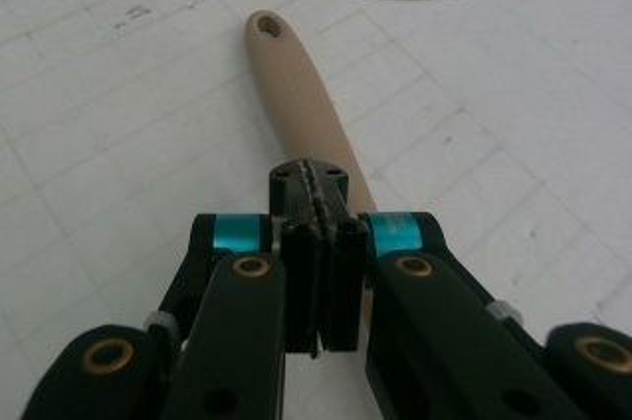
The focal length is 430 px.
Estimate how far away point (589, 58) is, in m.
0.183
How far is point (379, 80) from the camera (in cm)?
16.6
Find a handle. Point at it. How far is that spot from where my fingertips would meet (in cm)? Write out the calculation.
Where the fingertips would meet: pixel (293, 206), depth ≈ 11.2 cm
Handle: pixel (290, 86), depth ≈ 14.7 cm
Forward = object depth − fingertip depth = 14.7 − 11.2 = 3.5 cm
Right of the fingertips ≈ 0.2 cm
Down from the fingertips ≈ -3.9 cm
Total distance = √(forward² + right² + down²) = √(3.5² + 0.2² + (-3.9)²) = 5.2 cm
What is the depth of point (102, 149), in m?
0.142
